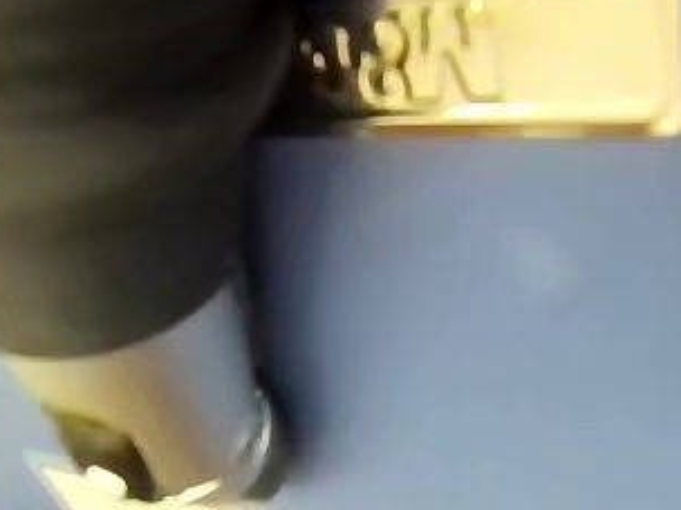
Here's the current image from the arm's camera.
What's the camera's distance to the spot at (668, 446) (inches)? 3.2
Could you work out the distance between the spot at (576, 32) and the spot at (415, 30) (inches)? 0.7
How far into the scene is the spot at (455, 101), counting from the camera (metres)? 0.073
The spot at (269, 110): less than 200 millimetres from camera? Yep
